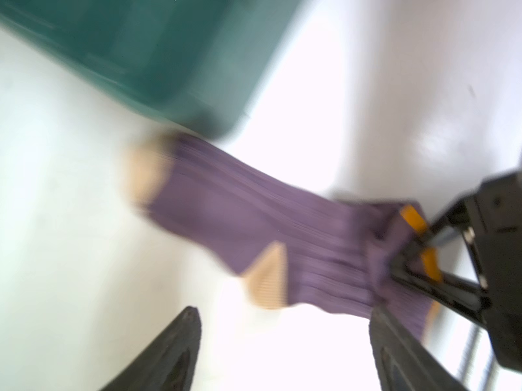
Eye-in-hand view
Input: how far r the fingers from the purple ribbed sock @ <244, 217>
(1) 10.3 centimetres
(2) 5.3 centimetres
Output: (1) 10.3 centimetres
